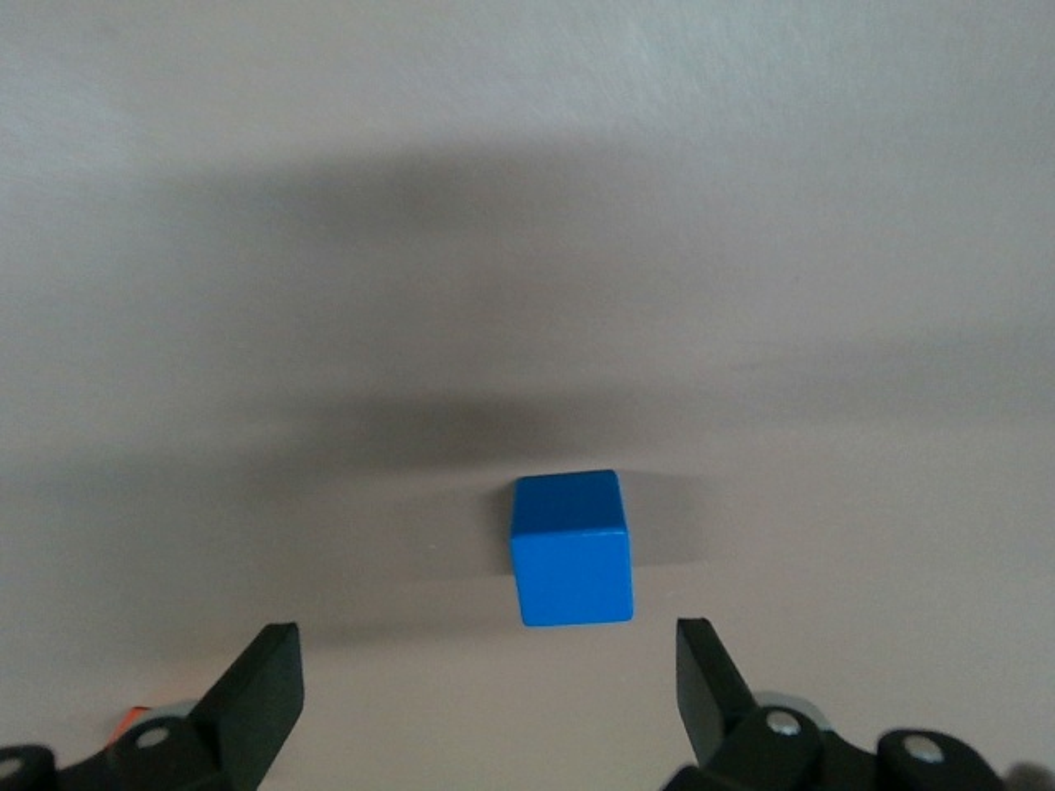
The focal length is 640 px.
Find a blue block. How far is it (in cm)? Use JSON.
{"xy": [569, 539], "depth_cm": 26.3}
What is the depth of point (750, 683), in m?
0.352
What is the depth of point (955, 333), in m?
0.270
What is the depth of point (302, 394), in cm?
29.4
